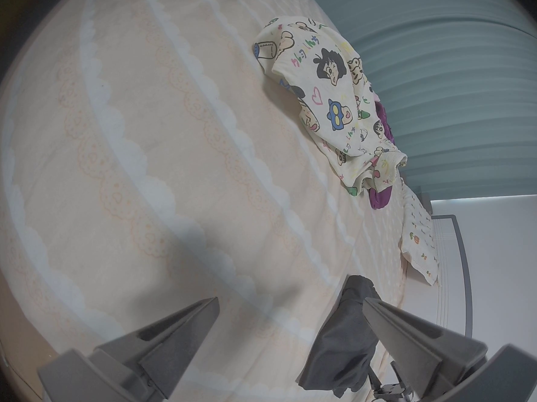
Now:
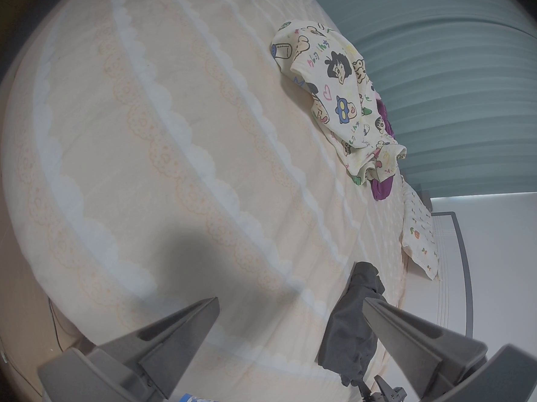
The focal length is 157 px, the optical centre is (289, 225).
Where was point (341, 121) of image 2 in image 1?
[334, 128]
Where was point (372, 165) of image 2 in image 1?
[369, 174]
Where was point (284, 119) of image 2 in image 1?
[264, 130]
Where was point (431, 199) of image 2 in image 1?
[431, 202]
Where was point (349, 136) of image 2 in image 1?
[344, 144]
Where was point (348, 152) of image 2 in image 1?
[342, 161]
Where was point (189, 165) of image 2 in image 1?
[144, 201]
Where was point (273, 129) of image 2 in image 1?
[249, 144]
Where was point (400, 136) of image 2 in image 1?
[401, 138]
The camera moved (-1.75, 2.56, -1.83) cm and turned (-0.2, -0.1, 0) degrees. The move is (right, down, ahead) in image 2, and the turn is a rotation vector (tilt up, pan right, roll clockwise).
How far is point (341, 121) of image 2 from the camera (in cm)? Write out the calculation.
Same point in image 1: (334, 128)
Lens distortion: too large to triangulate
Depth by eye ≈ 20.4 cm
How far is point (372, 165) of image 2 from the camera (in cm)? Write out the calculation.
Same point in image 1: (369, 174)
Lens distortion: too large to triangulate
Depth by eye ≈ 26.2 cm
